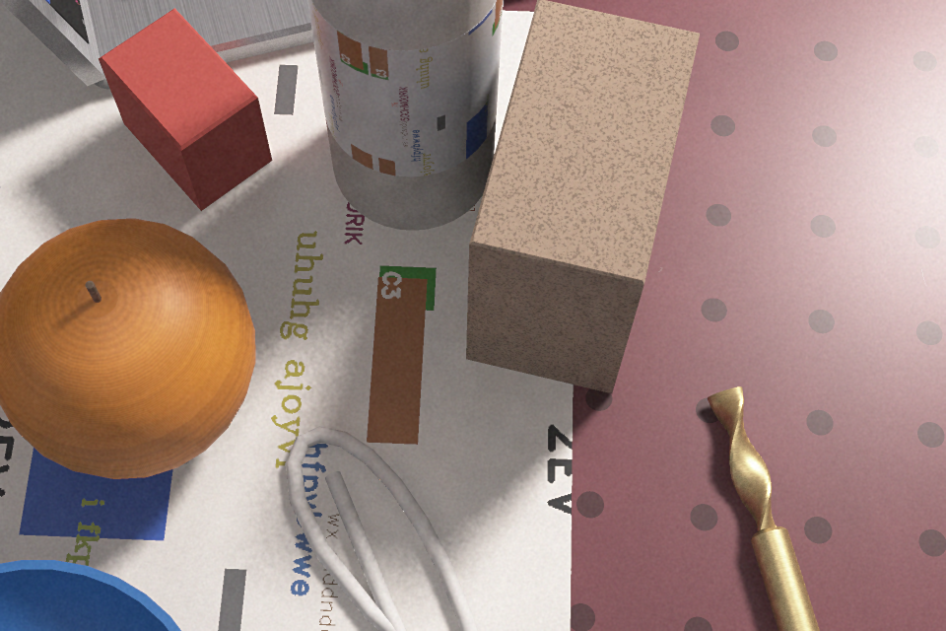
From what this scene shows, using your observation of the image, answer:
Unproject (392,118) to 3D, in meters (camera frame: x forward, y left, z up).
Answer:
(0.455, 0.025, 0.062)

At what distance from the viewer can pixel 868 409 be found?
1.641ft

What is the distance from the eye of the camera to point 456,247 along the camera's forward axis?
52.3 centimetres

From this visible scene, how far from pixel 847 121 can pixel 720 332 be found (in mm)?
102

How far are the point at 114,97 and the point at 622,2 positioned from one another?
19.8 centimetres

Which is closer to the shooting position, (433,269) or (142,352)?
(142,352)

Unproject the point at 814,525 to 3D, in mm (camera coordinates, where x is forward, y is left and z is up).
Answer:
(483, -114, -70)

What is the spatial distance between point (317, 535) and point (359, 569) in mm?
18

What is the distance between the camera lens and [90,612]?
0.454 meters

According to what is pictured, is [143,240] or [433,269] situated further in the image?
[433,269]

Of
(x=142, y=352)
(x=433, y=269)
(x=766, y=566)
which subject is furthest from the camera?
(x=433, y=269)

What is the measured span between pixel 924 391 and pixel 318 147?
0.772ft

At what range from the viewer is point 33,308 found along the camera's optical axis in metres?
0.431

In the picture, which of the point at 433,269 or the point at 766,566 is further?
the point at 433,269

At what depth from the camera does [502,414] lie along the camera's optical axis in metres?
0.497

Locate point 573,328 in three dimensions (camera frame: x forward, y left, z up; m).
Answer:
(0.458, -0.032, -0.004)

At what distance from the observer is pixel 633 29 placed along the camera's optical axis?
452 mm

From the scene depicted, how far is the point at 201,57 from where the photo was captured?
1.639ft

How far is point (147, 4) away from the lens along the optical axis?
21.59 inches

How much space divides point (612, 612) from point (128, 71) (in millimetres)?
246

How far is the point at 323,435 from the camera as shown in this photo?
488 mm

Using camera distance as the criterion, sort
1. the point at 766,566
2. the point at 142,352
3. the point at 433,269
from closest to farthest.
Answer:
the point at 142,352
the point at 766,566
the point at 433,269

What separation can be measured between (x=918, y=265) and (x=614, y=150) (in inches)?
5.97
